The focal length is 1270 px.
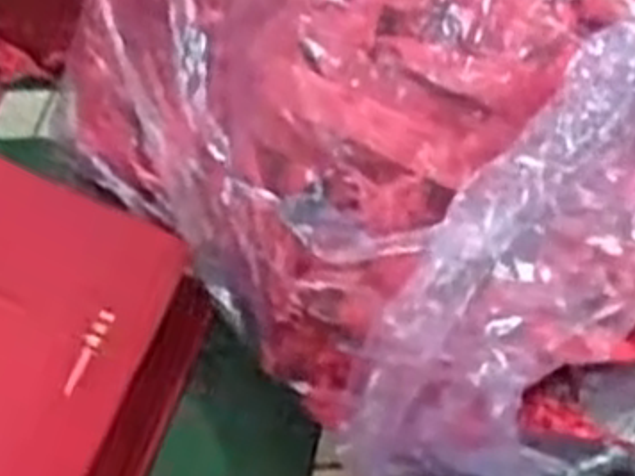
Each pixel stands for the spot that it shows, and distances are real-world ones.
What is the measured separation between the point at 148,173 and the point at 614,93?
230mm

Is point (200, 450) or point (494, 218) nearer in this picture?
point (494, 218)

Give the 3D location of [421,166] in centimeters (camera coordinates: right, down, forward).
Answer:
(4.4, -3.0, 53.5)

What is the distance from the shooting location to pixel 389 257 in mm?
515

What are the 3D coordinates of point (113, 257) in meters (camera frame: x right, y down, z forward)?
(-0.088, 0.008, 0.575)

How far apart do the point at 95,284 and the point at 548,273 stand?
0.657 feet

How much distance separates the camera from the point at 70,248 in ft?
1.877

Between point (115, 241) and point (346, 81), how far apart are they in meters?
0.127

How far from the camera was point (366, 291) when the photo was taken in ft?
1.704

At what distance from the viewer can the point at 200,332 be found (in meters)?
0.569

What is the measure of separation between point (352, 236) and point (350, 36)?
0.310ft

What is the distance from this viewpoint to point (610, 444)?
0.532 meters

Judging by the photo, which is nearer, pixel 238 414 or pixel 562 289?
pixel 562 289

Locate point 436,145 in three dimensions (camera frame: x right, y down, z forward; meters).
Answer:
(0.050, -0.039, 0.535)

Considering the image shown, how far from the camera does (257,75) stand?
56.2 centimetres

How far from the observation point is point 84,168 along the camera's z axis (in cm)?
64.0

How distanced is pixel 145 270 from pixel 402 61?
0.146 m

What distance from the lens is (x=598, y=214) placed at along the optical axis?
50.4 cm

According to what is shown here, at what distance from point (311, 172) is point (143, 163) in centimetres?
11.6

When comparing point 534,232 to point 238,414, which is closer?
point 534,232

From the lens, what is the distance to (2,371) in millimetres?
541
